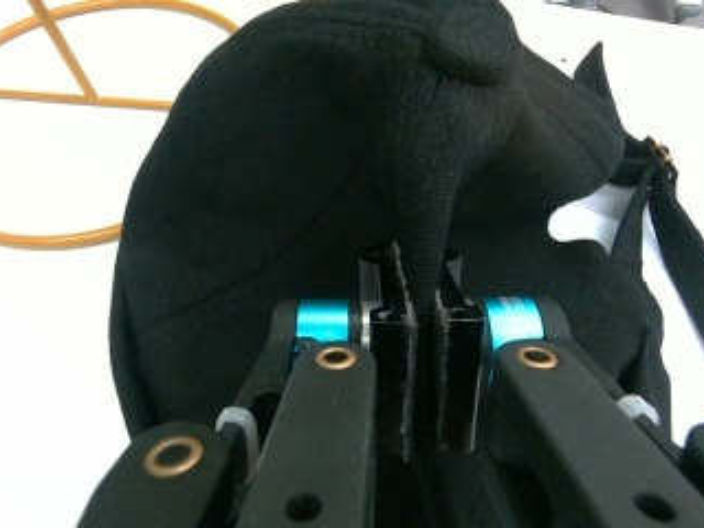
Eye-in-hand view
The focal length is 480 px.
(1) From where the camera stands, is the point at column 27, row 199 or the point at column 456, row 346 closer? Answer in a sentence.
Solution: The point at column 27, row 199 and the point at column 456, row 346 differ in depth, and the closer of them is the point at column 456, row 346.
(2) Quick one: the point at column 91, row 258 or the point at column 331, row 405, which is farther out from the camera? Answer in a sentence.
Solution: Of the point at column 331, row 405 and the point at column 91, row 258, the one sitting further away is the point at column 91, row 258.
(3) Give me the range from the camera to the point at column 80, row 302. In centimeters, please. Answer in a sentence.
Solution: Relative to the camera, the point at column 80, row 302 sits at a depth of 17.3 centimetres.
(4) Let me know the depth of the point at column 25, row 243. In centimeters, please. Answer in a sentence.
Solution: Seen from the camera, the point at column 25, row 243 lies at a depth of 18.3 centimetres.
(5) How far back from the lens is the point at column 599, row 225 in centimeters? Answer in a sentence.
Solution: The camera sees the point at column 599, row 225 at a depth of 19.3 centimetres.
(6) In three-dimensional space, how far apart are the point at column 80, row 302 and the point at column 599, row 225 in centimeters? Answer in a sentence.
Solution: The point at column 599, row 225 lies at a distance from the point at column 80, row 302 of about 20.2 centimetres.
